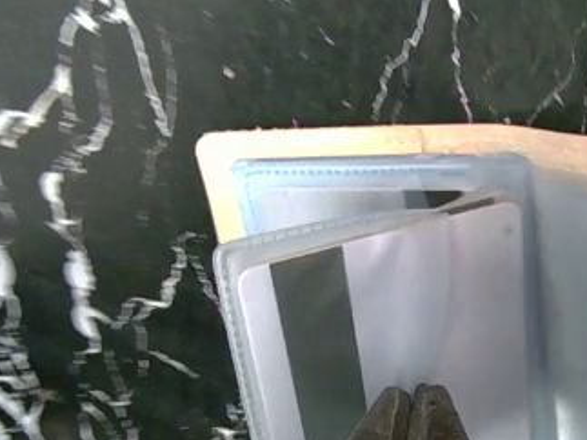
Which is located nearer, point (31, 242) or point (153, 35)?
point (153, 35)

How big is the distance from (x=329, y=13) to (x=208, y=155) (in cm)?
4.9

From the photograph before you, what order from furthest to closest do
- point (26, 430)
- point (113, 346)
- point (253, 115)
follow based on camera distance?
point (26, 430) → point (113, 346) → point (253, 115)

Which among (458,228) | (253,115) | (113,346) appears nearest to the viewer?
(458,228)

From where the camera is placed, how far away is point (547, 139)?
6.01 inches

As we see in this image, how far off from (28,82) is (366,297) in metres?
0.13

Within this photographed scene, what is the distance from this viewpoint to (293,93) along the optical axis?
18.5cm

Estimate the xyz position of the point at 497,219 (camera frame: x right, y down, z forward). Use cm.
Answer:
(4.0, 0.0, 15.3)

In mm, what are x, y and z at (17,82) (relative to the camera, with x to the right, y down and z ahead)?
(-71, -35, 230)

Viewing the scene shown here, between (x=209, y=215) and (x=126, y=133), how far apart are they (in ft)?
0.10

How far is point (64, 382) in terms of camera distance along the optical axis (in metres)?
0.27

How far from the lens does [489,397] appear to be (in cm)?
15.5

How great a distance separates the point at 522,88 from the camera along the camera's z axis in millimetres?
155

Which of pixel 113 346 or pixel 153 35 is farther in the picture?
pixel 113 346

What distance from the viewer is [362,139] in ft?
0.58

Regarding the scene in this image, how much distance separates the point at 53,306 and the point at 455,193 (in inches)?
5.74

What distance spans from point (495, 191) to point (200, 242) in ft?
0.29

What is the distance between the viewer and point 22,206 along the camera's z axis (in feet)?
0.81

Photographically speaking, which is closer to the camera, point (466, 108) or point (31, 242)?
point (466, 108)

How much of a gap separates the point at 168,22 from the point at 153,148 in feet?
0.11

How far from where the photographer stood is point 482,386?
15.4 cm

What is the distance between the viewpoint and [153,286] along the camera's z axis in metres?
0.23

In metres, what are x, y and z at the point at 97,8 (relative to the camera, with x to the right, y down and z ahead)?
(-0.045, -0.050, 0.207)
